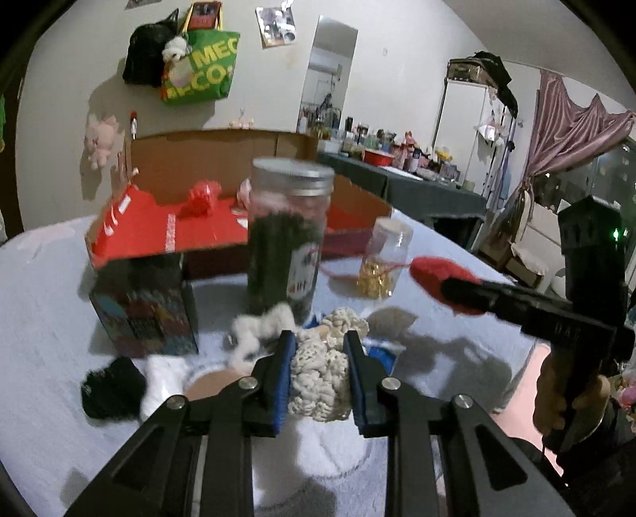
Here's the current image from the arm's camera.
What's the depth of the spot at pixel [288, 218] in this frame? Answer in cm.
14.5cm
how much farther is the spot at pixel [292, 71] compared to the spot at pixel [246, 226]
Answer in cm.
64.6cm
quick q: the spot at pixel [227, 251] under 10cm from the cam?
no
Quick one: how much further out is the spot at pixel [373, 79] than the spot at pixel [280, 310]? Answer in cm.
102.0cm
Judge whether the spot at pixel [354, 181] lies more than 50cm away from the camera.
yes
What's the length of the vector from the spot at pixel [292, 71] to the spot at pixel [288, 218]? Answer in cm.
136.9cm
